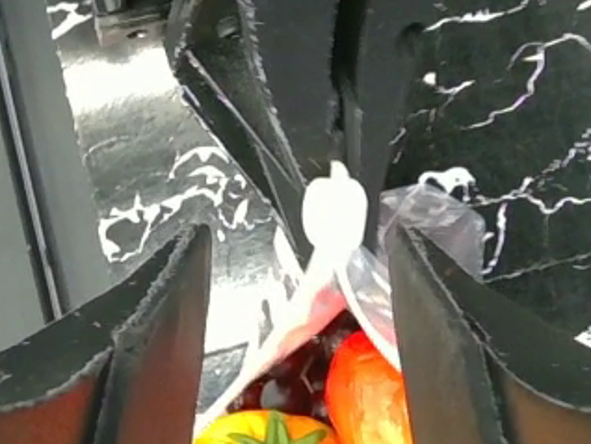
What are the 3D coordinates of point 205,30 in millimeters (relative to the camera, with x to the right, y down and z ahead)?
(-22, -47, 175)

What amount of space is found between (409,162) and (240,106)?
217mm

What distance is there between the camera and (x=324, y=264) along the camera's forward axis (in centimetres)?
17.7

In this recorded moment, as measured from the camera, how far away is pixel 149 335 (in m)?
0.093

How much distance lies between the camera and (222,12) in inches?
6.51

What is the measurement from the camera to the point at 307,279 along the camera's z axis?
0.183 m

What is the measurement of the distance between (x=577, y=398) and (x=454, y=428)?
1.9 cm

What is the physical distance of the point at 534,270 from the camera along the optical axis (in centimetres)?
38.8

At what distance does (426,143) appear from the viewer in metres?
0.390

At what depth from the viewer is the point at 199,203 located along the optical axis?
398 mm

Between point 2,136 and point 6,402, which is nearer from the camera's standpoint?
point 6,402

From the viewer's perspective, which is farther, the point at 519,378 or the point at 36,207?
the point at 36,207

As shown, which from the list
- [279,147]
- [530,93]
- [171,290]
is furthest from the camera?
[530,93]

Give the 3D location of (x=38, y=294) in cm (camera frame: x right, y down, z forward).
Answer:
(-14.0, 3.9, 40.3)

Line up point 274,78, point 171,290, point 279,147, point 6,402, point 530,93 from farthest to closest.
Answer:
1. point 530,93
2. point 279,147
3. point 274,78
4. point 171,290
5. point 6,402

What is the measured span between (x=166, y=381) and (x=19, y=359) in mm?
22

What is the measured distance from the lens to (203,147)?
0.398 metres

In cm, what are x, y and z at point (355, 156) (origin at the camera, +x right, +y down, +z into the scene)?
(1.4, -1.6, 17.3)

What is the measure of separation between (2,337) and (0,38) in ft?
0.546

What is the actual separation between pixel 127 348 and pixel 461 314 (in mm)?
43

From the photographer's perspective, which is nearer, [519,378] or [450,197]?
[519,378]

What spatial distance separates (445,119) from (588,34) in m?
0.091

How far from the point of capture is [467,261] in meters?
0.382
